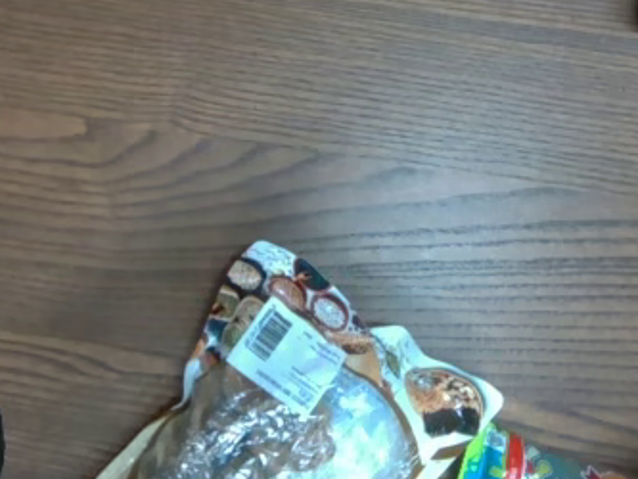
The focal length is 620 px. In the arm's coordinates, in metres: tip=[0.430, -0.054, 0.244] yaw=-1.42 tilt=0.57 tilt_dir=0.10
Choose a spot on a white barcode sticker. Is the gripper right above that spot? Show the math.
White barcode sticker: at (282, 357)
Where the gripper would land: (305, 321)
Error right in the picture ≈ -0.012 m
Error up in the picture ≈ -0.017 m
Picture right, in the arm's axes = (cos(yaw), sin(yaw)) = (cos(-1.42), sin(-1.42)) = (0.150, -0.989)
Picture up, in the arm's axes = (-sin(yaw), cos(yaw)) = (0.989, 0.150)
Move = error right × picture right + error up × picture up = -0.012 × (0.150, -0.989) + (-0.017) × (0.989, 0.150) = (-0.019, 0.009) m
New position = tip + move = (0.430, -0.054) + (-0.019, 0.009) = (0.411, -0.045) m
Distance to move = √((-0.019)² + 0.009²) = 0.021 m
Lined up (within 0.02 m)? 0.021 ≥ 0.02, so no
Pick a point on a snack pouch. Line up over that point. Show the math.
Snack pouch: at (320, 424)
Where the gripper would land: (305, 321)
Error right in the picture ≈ 0.008 m
Error up in the picture ≈ -0.049 m
Picture right, in the arm's axes = (cos(yaw), sin(yaw)) = (cos(-1.42), sin(-1.42)) = (0.150, -0.989)
Picture up, in the arm's axes = (-sin(yaw), cos(yaw)) = (0.989, 0.150)
Move = error right × picture right + error up × picture up = 0.008 × (0.150, -0.989) + (-0.049) × (0.989, 0.150) = (-0.047, -0.015) m
New position = tip + move = (0.430, -0.054) + (-0.047, -0.015) = (0.383, -0.069) m
Distance to move = √((-0.047)² + (-0.015)²) = 0.049 m
Lined up already (within 0.02 m)? 0.049 ≥ 0.02, so no
